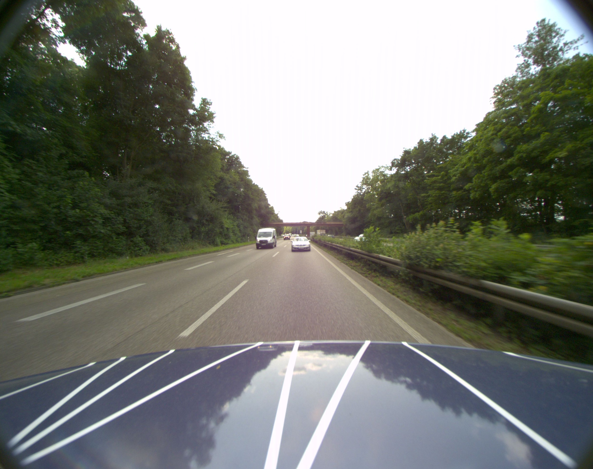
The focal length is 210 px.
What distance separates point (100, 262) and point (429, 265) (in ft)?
50.9

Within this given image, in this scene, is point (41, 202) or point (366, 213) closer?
point (41, 202)

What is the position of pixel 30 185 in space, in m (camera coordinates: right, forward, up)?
(-13.16, 10.26, 2.53)

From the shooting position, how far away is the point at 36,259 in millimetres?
8738

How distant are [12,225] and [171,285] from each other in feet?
25.4

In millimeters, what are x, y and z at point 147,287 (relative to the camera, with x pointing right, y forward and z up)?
(-5197, 7206, -1767)

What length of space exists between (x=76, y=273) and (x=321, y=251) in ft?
51.6

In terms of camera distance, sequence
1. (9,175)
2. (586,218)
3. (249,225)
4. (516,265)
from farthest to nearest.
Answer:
(249,225)
(586,218)
(9,175)
(516,265)

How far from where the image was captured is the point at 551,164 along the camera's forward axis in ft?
52.8

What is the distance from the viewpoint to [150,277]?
9030 millimetres

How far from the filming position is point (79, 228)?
436 inches

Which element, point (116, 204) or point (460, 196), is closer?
point (116, 204)

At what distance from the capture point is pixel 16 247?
8676mm

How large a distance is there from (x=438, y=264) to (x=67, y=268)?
14900 millimetres

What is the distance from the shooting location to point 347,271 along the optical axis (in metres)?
9.15

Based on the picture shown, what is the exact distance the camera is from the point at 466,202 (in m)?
22.9

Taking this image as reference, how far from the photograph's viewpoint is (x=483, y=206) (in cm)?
2231

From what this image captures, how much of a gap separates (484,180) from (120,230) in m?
27.8

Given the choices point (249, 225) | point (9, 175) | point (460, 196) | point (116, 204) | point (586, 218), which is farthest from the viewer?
point (249, 225)

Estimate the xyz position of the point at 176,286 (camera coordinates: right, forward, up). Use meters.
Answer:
(-4.29, 7.35, -1.74)

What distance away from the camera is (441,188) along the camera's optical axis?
1102 inches

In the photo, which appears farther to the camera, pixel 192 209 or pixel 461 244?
pixel 192 209

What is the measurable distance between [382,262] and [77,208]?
14.9 meters
